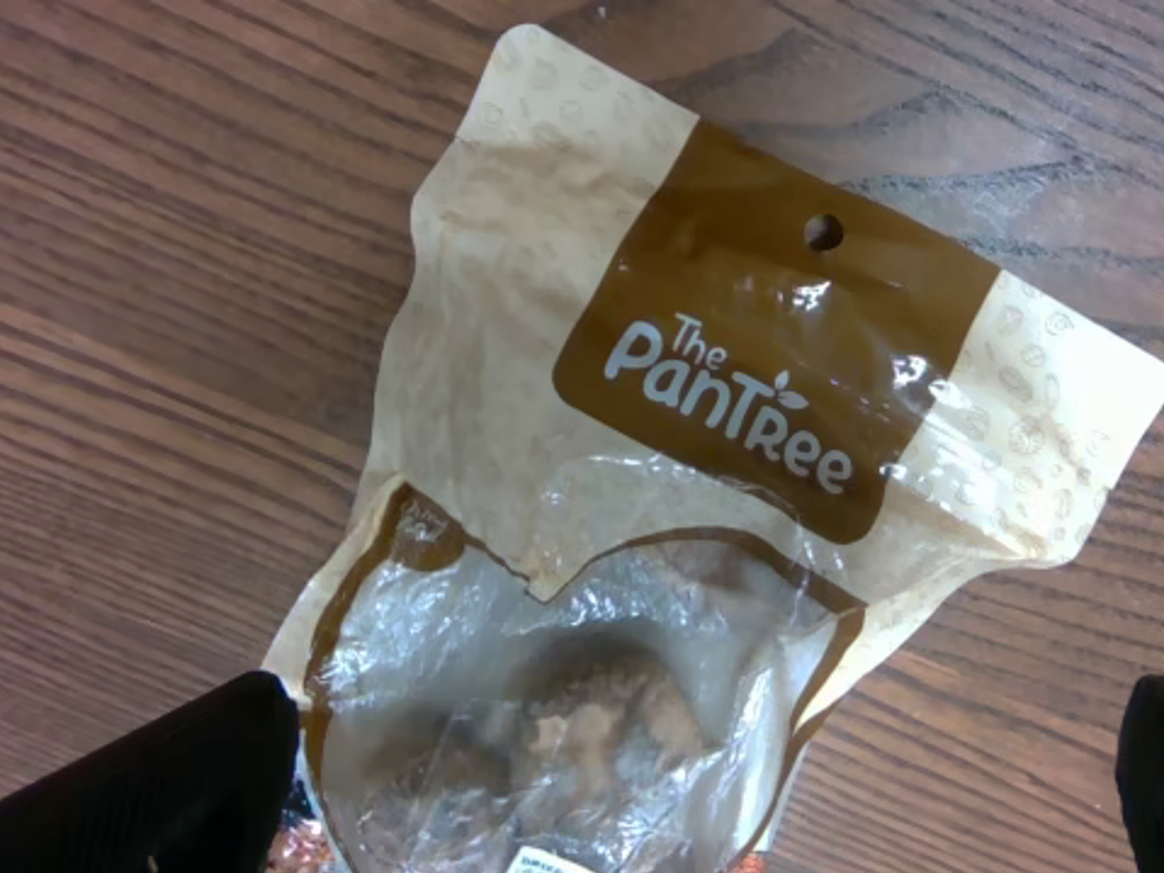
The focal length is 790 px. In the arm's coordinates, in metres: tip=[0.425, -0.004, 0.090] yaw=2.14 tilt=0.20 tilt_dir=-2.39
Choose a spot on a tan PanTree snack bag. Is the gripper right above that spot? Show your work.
Tan PanTree snack bag: pixel (747, 421)
Where the gripper would land: (704, 522)
Offset right in the picture ≈ 0.008 m
Offset up in the picture ≈ 0.021 m
Picture right, in the arm's axes = (cos(yaw), sin(yaw)) = (cos(2.14), sin(2.14)) = (-0.539, 0.842)
Picture up, in the arm's axes = (-sin(yaw), cos(yaw)) = (-0.842, -0.539)
Move = offset right × picture right + offset up × picture up = 0.008 × (-0.539, 0.842) + 0.021 × (-0.842, -0.539) = (-0.022, -0.005) m
Goal = tip + move = (0.425, -0.004) + (-0.022, -0.005) = (0.403, -0.009) m
Distance to move = √((-0.022)² + (-0.005)²) = 0.023 m
Lined up (within 0.02 m)? 0.023 ≥ 0.02, so no
